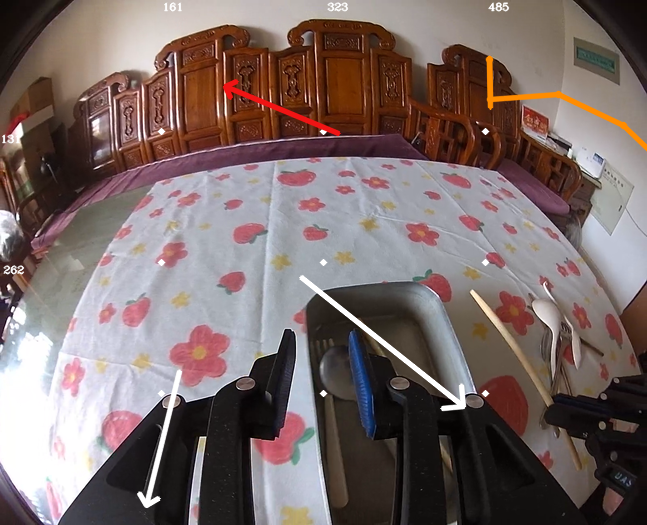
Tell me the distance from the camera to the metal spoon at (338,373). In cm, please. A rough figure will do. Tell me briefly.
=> Maybe 20 cm.
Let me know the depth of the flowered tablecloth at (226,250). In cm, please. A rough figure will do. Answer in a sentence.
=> I'd say 33 cm.
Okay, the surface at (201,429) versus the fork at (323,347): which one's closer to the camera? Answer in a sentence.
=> The nearer one is the surface at (201,429).
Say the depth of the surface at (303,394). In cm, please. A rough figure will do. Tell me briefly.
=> Around 20 cm.
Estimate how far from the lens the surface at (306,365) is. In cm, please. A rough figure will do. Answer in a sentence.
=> It's 22 cm away.
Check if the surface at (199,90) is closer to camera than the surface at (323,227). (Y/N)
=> N
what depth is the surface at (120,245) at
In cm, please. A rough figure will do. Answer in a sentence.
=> I'd say 35 cm.
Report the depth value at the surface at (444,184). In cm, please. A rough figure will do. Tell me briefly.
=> 49 cm from the camera.
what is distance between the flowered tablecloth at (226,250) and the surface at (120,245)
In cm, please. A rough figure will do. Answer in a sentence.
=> I'd say 25 cm.
